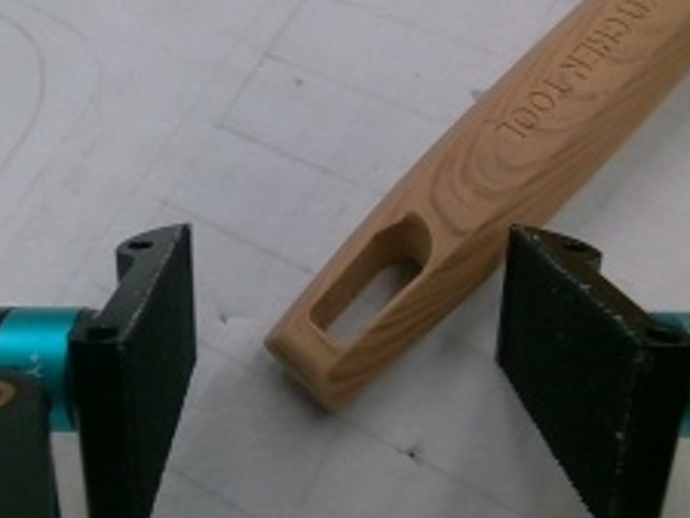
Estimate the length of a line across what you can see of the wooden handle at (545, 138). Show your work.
Physical size ≈ 2.1 cm
Edges: (495, 88), (586, 179)
Size in pixels = √((586 − 495)² + (179 − 88)²) = 129 px
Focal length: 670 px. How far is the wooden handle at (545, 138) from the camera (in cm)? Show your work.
Distance = focal length × physical size ÷ size in pixels = 670 × 2.1 ÷ 129 = 10.9 cm
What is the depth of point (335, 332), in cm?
11.1
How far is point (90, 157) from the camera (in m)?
0.13
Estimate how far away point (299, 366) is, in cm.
10.2
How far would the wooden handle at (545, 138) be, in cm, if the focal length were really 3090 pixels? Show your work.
Distance = focal length × physical size ÷ size in pixels = 3090 × 2.1 ÷ 129 = 50.3 cm
